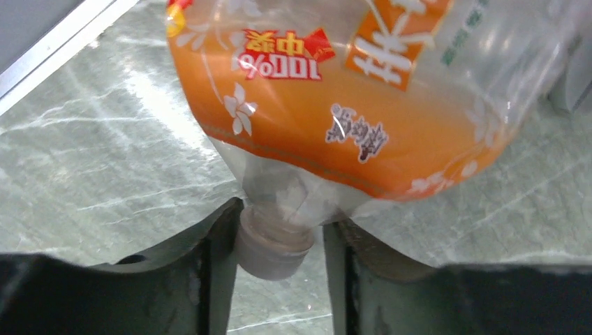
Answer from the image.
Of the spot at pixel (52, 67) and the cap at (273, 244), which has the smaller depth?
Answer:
The cap at (273, 244).
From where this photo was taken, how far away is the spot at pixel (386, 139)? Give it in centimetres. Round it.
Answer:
8 cm.
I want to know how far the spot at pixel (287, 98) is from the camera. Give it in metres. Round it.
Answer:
0.08 m.
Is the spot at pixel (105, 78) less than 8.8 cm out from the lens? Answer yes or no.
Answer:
No.
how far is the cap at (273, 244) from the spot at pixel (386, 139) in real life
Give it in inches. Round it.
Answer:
2 in.
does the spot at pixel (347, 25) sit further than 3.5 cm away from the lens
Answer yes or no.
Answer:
Yes.
